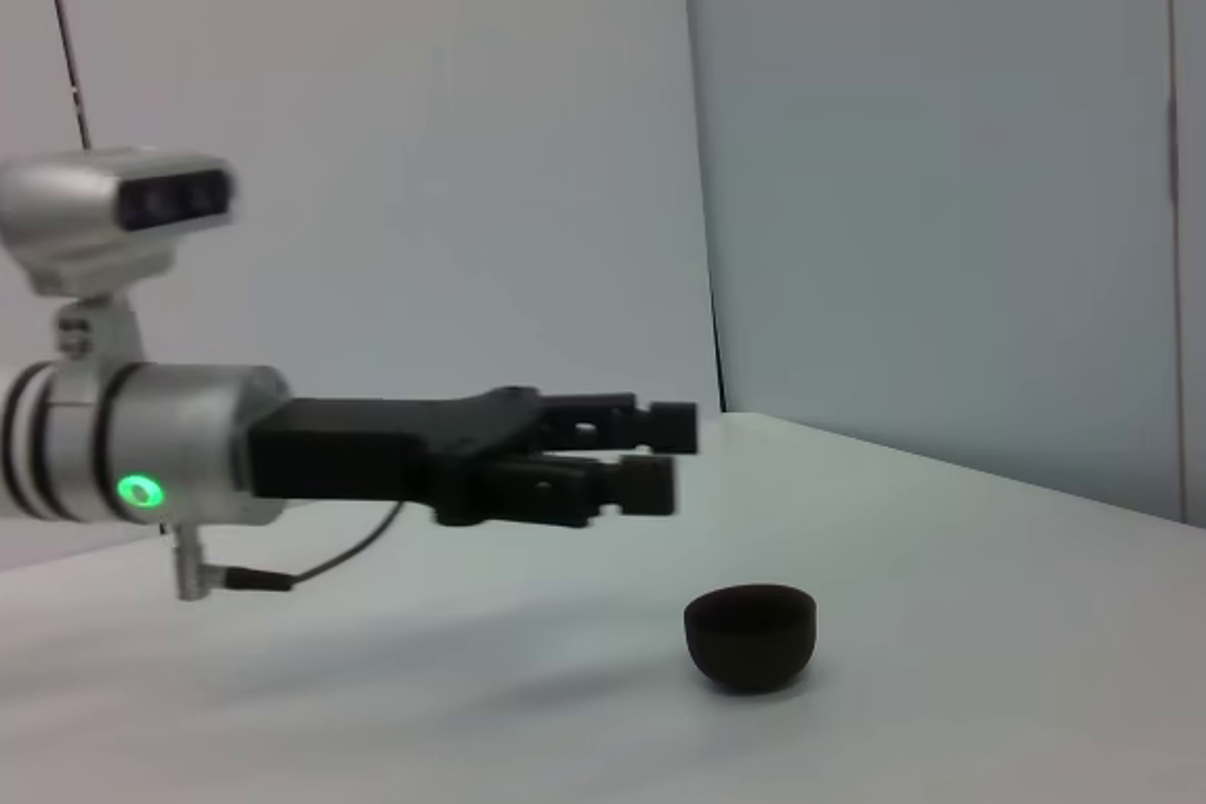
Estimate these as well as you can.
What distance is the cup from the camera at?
468 millimetres.
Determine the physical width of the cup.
48 millimetres.
